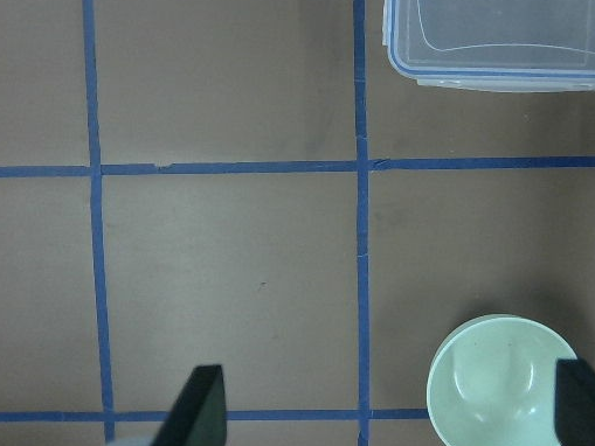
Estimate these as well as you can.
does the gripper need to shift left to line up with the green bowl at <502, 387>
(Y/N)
N
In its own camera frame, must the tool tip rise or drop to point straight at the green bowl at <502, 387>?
down
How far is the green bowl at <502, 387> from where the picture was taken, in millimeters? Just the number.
504
